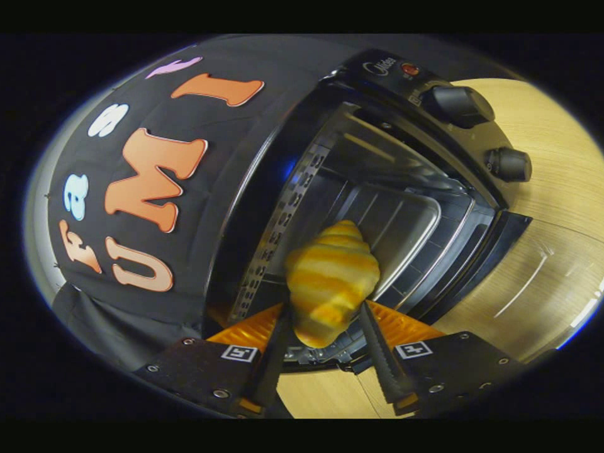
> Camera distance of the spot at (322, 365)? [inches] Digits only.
7.9
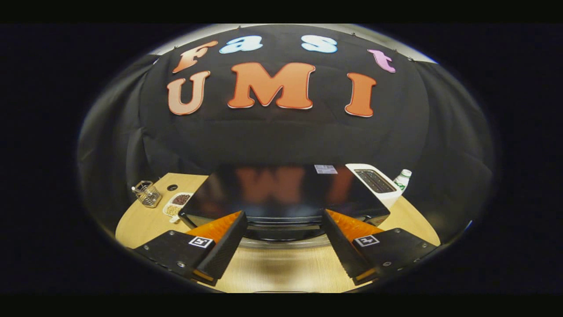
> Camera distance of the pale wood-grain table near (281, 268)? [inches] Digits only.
10.1
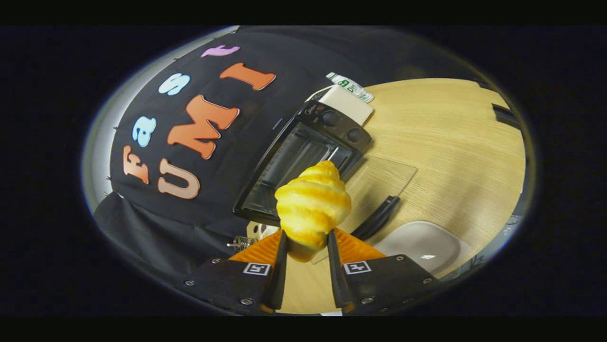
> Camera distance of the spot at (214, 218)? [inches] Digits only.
33.4
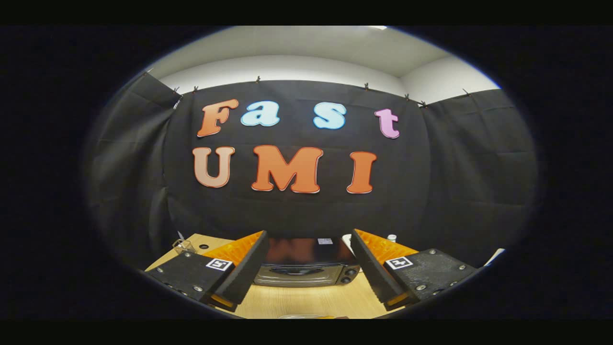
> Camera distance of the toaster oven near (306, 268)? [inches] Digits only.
16.6
